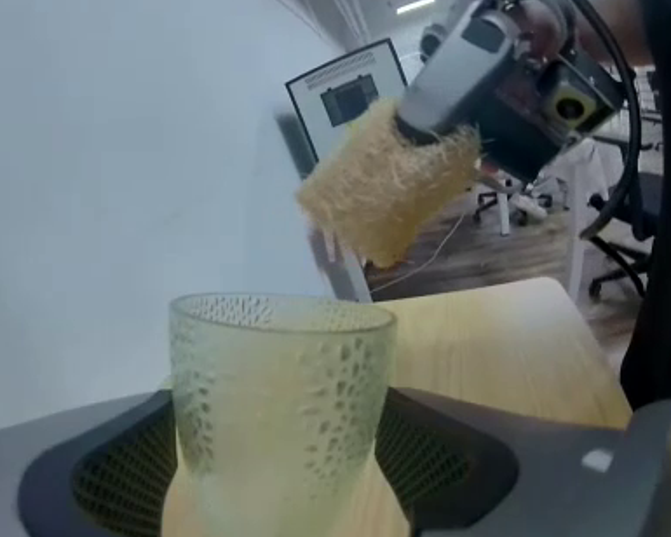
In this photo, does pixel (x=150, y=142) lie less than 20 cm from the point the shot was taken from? no
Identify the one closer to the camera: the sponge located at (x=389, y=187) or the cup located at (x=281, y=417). I'd say the cup.
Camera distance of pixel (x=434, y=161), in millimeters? It's 120 mm away.
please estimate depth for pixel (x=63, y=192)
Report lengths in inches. Looks like 10.0 in.
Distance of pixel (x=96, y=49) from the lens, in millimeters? It's 284 mm away.
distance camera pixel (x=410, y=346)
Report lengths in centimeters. Around 33.4 cm.
